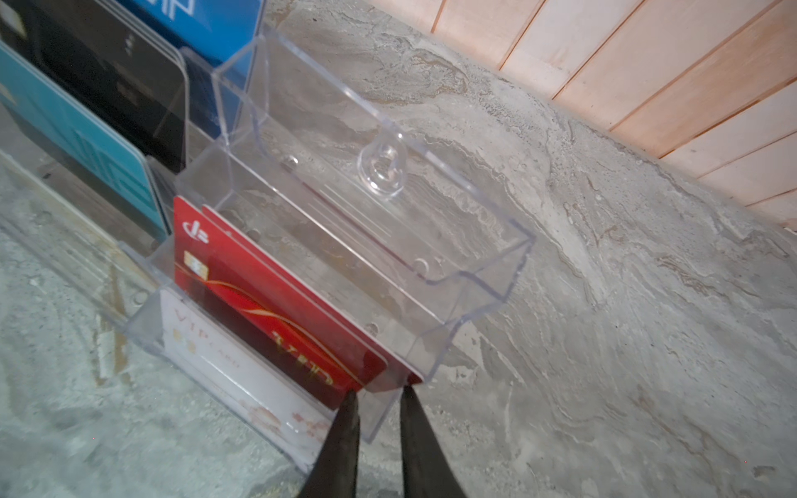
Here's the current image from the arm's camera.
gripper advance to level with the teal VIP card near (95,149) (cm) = 6.2
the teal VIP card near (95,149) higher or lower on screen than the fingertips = higher
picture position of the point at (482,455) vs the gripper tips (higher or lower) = lower
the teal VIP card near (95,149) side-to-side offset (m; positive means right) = -0.118
